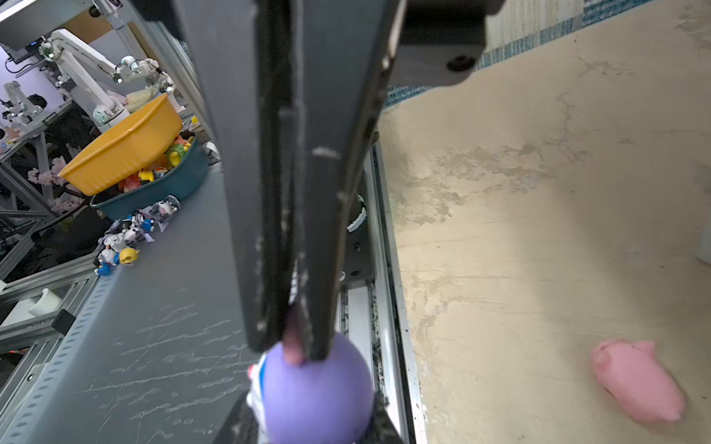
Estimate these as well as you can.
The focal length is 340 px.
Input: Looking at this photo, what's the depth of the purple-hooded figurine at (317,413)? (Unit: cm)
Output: Depth: 6.7 cm.
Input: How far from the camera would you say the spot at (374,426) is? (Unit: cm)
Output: It's about 8.0 cm away.
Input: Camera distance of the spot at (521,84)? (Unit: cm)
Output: That's 51.3 cm.
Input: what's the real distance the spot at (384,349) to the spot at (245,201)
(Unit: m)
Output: My estimate is 0.281 m.
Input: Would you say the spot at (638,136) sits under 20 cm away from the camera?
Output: Nope
